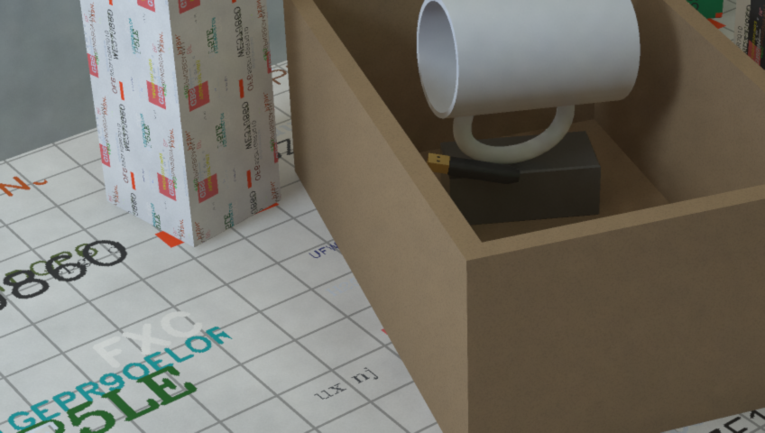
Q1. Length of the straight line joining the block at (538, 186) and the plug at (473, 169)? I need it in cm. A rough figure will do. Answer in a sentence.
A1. The plug at (473, 169) lies at a distance from the block at (538, 186) of about 4 cm.

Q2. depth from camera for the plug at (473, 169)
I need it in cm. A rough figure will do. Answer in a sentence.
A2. Seen from the camera, the plug at (473, 169) lies at a depth of 97 cm.

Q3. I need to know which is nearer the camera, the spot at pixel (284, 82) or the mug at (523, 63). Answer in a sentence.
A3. Measured from the camera, the closer of the spot at pixel (284, 82) and the mug at (523, 63) is the mug at (523, 63).

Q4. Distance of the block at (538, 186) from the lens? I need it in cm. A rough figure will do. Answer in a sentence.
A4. In camera coordinates, the block at (538, 186) has a depth of 99 cm.

